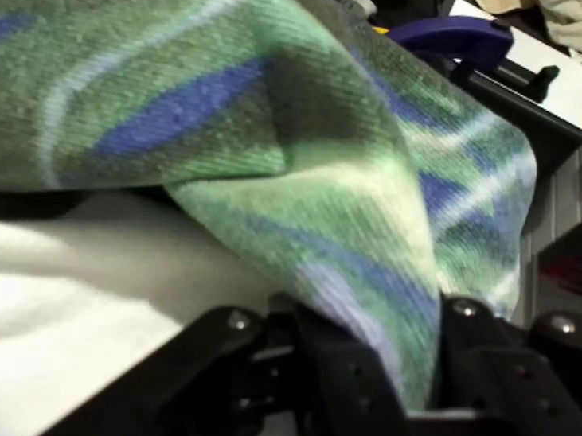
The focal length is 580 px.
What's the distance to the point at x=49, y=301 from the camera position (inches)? around 5.8 in
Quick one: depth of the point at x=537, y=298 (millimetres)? around 1456 mm
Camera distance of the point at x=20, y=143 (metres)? around 0.149 m
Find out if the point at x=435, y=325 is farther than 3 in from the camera yes
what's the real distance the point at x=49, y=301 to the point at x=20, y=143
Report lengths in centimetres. around 4.2 cm
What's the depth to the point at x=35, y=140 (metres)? around 0.148 m
